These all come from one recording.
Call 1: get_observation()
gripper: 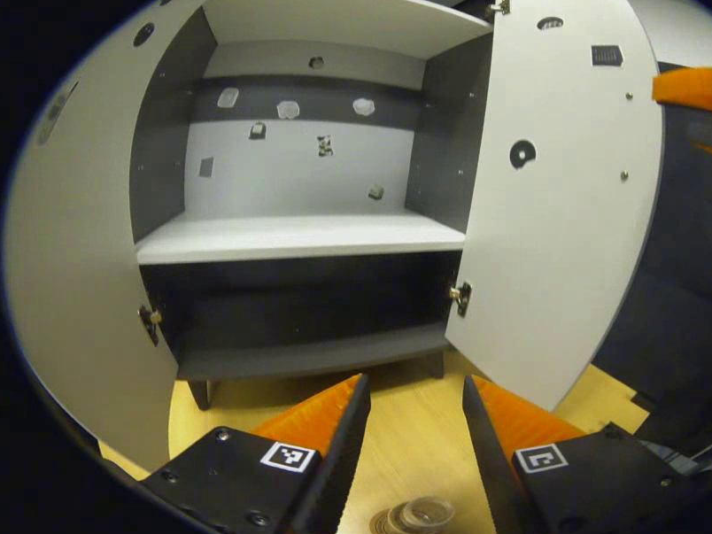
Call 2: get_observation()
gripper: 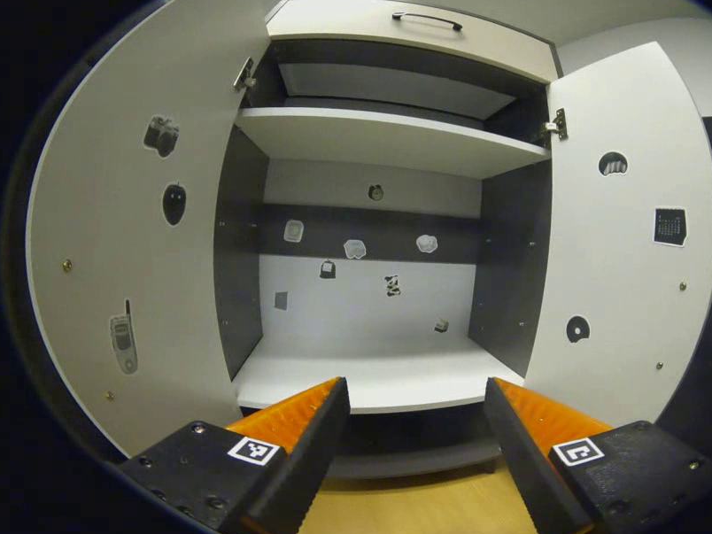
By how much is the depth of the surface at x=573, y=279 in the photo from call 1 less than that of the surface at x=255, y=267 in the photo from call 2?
357 millimetres.
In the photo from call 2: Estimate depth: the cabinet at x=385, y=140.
~403 millimetres.
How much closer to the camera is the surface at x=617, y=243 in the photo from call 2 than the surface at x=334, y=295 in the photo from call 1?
331 millimetres.
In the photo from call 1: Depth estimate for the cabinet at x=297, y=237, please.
~364 millimetres.
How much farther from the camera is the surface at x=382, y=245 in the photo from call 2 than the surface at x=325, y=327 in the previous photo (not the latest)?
155 millimetres.
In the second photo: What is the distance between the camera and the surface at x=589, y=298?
~251 millimetres.
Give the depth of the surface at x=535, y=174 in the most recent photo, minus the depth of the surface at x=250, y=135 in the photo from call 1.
-94 millimetres.
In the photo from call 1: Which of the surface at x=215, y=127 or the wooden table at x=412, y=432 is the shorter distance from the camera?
The wooden table at x=412, y=432.
